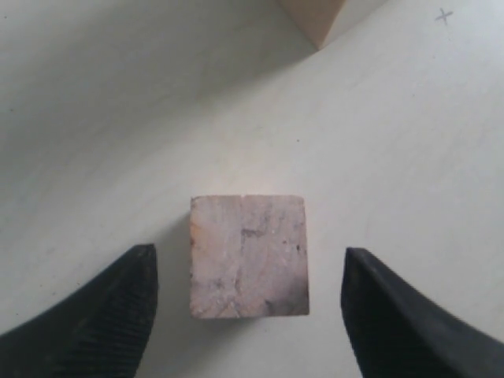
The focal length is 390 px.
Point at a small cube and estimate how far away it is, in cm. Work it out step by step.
Location: (249, 267)
Edge pixels: (247, 195), (250, 316)
Size in pixels = sqrt((250 - 247)^2 + (316 - 195)^2) = 121 px
Real size: about 3.9 cm
Distance = focal length * real size / size in pixels = 390 * 3.9 / 121 = 12.6 cm
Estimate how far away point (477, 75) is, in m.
0.185
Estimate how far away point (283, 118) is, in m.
0.176
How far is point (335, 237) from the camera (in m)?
0.169
